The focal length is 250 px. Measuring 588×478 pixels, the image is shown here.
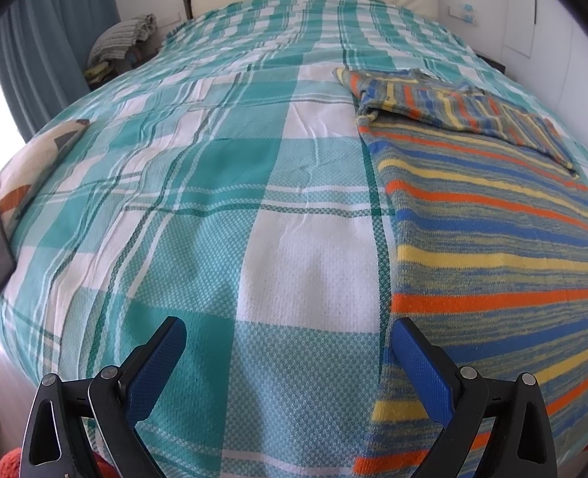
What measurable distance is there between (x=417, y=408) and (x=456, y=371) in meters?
0.042

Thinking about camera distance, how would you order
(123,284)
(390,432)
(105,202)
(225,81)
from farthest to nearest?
(225,81), (105,202), (123,284), (390,432)

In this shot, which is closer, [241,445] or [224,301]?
[241,445]

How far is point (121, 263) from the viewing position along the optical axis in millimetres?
148

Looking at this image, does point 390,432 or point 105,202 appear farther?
point 105,202

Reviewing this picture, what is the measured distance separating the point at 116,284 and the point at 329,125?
23.2 centimetres

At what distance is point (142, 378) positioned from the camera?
0.203 feet

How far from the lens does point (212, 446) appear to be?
8.9 centimetres

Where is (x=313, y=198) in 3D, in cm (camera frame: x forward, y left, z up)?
(17.0, -1.4, 2.8)

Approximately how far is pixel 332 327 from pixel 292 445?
6.4 centimetres

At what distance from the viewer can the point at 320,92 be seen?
28.1 centimetres

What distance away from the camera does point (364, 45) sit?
1.843 ft

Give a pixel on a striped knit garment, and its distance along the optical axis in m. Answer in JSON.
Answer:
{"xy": [492, 230], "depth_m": 0.134}

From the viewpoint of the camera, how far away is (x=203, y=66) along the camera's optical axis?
1.583ft

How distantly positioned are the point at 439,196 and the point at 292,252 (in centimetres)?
11.4

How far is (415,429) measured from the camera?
80 mm

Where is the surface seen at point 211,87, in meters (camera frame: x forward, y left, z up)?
(0.323, 0.128, 0.240)

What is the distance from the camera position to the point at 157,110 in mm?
308
